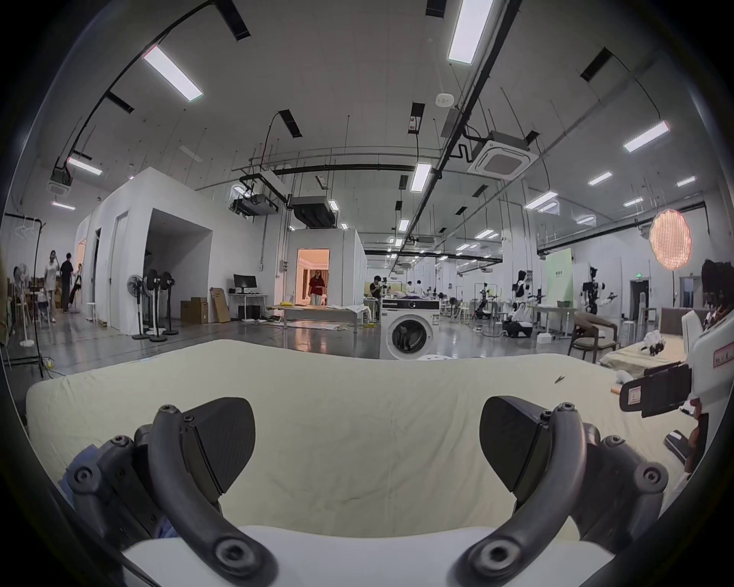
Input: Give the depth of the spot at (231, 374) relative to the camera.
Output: 0.64 meters
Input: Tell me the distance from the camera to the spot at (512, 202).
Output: 6.15 meters
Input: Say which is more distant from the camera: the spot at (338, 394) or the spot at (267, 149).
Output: the spot at (267, 149)
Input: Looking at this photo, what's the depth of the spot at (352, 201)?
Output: 8.82 meters
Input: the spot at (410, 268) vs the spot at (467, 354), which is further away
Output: the spot at (410, 268)
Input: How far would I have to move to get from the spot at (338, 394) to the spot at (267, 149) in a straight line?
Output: 7.51 meters
